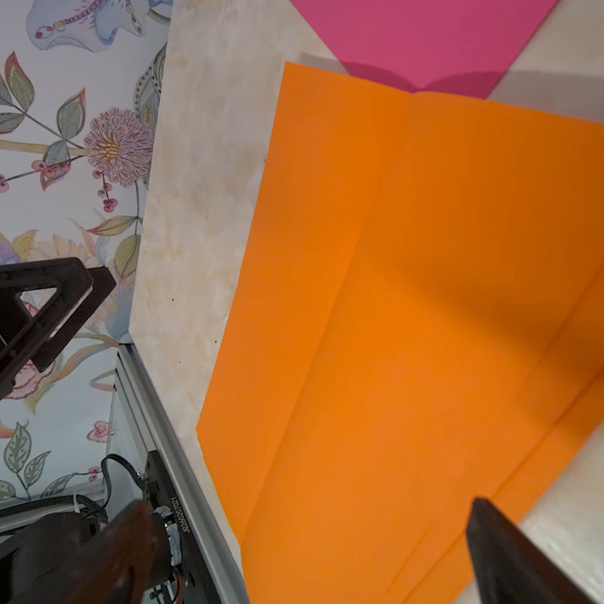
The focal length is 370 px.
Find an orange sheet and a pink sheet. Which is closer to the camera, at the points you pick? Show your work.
Orange sheet: at (490, 237), depth ≈ 13.7 cm
Pink sheet: at (410, 44), depth ≈ 17.3 cm
Compare the depths: 13.7 < 17.3
Closer: orange sheet
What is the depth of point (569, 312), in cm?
11.9
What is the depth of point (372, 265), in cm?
18.2
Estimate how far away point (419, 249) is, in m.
0.161
